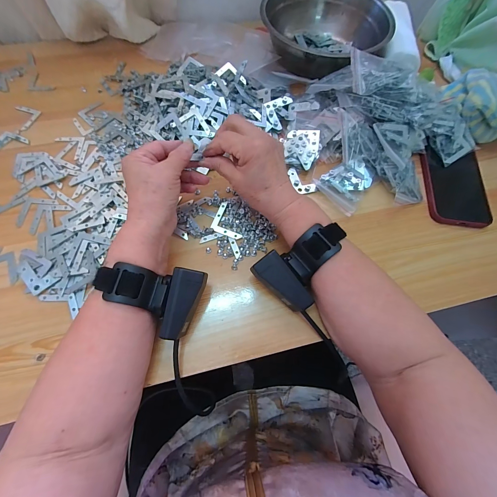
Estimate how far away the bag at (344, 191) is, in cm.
34.3
